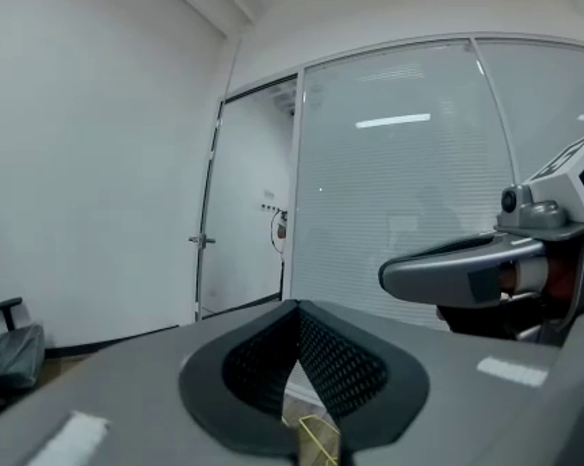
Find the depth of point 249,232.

~136 centimeters.

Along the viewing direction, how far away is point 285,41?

~124 centimeters.

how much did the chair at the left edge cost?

can't tell from the photo

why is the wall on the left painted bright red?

the wall on the left isn't red, it's a pale whitish colour.

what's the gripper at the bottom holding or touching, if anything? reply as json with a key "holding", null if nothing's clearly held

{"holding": null}

